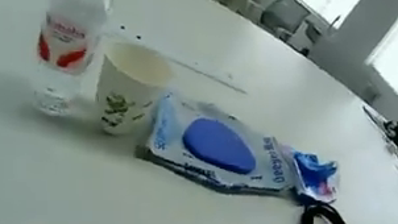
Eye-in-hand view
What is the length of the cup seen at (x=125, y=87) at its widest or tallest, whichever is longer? Approx. 94 millimetres
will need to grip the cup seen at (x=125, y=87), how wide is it Approx. 60 millimetres
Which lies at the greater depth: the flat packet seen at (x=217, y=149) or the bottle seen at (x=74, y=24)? The flat packet
